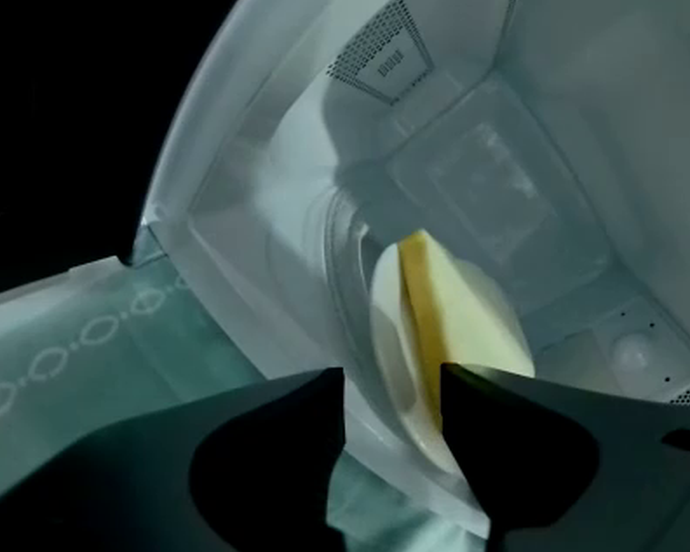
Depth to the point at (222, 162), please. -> Approximately 84 millimetres.
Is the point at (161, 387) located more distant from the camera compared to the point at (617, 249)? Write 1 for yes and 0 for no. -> 0
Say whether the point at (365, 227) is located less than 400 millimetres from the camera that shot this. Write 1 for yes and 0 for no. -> 1
